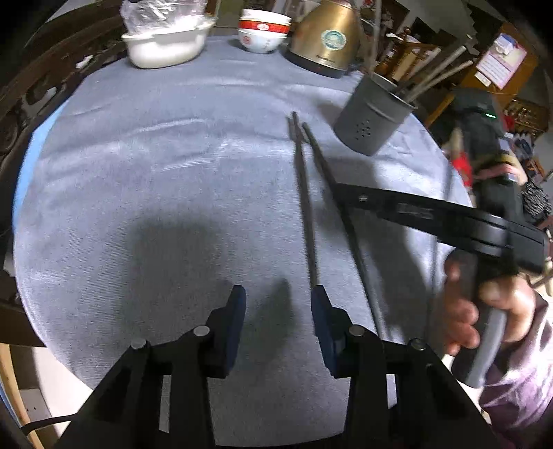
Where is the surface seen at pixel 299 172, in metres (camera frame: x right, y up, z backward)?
(0.024, 0.066, -0.211)

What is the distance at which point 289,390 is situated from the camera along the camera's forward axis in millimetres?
125

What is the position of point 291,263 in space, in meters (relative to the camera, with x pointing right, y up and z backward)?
(0.012, -0.021, -0.168)

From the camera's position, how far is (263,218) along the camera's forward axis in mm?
178

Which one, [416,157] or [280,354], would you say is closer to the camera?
[280,354]

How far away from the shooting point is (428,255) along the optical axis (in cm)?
22.0

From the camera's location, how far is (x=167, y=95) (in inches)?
8.67

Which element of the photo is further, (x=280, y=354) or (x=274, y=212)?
(x=274, y=212)

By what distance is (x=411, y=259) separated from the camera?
0.682 ft

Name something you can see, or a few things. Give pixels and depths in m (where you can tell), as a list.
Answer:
- grey utensil holder (373, 121): 0.210 m
- plastic bag (161, 16)
- brass kettle (325, 41)

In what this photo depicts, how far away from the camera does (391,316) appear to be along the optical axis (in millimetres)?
171

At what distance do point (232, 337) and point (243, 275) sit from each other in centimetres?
7.4

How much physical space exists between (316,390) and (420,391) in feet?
0.369

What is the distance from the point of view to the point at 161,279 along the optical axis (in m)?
0.135

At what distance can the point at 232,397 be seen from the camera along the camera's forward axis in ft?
0.374

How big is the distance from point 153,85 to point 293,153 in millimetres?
258

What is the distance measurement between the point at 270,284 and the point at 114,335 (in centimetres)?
12.6

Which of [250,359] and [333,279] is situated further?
[333,279]
